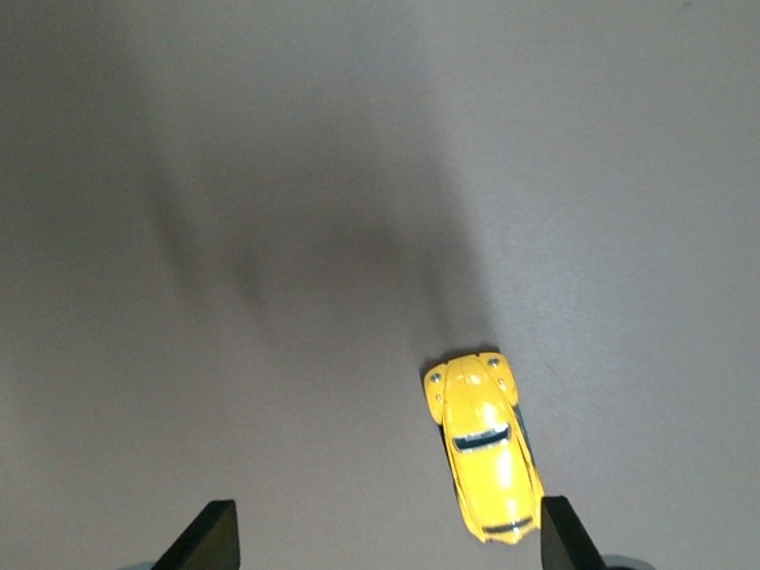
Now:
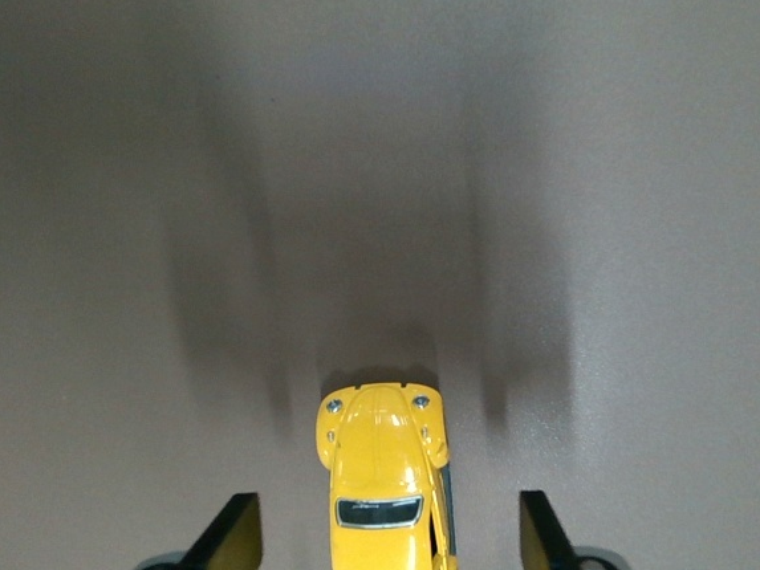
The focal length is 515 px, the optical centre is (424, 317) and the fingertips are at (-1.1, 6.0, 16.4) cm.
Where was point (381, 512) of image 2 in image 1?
[483, 440]
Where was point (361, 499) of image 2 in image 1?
[468, 433]
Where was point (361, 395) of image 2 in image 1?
[451, 367]
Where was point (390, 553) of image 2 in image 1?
[496, 463]
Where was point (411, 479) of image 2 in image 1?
[499, 414]
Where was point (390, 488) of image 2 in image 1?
[486, 423]
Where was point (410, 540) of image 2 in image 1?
[508, 452]
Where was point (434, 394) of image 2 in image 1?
[500, 356]
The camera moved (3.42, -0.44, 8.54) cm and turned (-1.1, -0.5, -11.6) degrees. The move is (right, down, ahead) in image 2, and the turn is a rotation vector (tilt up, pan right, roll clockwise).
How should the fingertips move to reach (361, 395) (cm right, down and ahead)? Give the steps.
In image 1: (451, 367)
Lens distortion: small
Corrected for the turn = (451, 367) rotated by (1.1, 0.5, 11.6) degrees = (446, 362)
Parallax in x = 446 − 361 = 85 px
Pixels from centre = 446 − 424 = 22 px
Depth = (focal length × move right − pixels from centre × move ahead) / parallax = (515 × 3.42 − 22 × 8.54) / 85 = (1761.3 − 187.88) / 85 = 1573.42 / 85 = 18.5 cm
Right of the camera = (x − centre x) × depth / focal length = (361 − 424) × 18.5 / 515 = -2.3 cm
Down from the camera = (y − centre y) × depth / focal length = (395 − 317) × 18.5 / 515 = 2.8 cm
From the fingertips = (right, down, depth) − fingertips = (-2.3, 2.8, 18.5) − (-1.1, 6.0, 16.4) = (-1.2, -3.2, 2.1) cm
Between the fingers? no
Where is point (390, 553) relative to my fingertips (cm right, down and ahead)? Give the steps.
In image 1: (496, 463)
Lens distortion: small
Corrected for the turn = (496, 463) rotated by (1.1, 0.5, 11.6) degrees = (470, 464)
Parallax in y = 464 − 553 = -89 px
Pixels from centre = 464 − 317 = 147 px
Depth = (focal length × move down − pixels from centre × move ahead) / parallax = (515 × (-0.44) − 147 × 8.54) / (-89) = (-226.6 − 1255.38) / (-89) = -1481.98 / (-89) = 16.7 cm
Right of the camera = (x − centre x) × depth / focal length = (390 − 424) × 16.7 / 515 = -1.1 cm
Down from the camera = (y − centre y) × depth / focal length = (553 − 317) × 16.7 / 515 = 7.7 cm
From the fingertips = (right, down, depth) − fingertips = (-1.1, 7.7, 16.7) − (-1.1, 6.0, 16.4) = (0.0, 1.7, 0.3) cm
Between the fingers? maybe
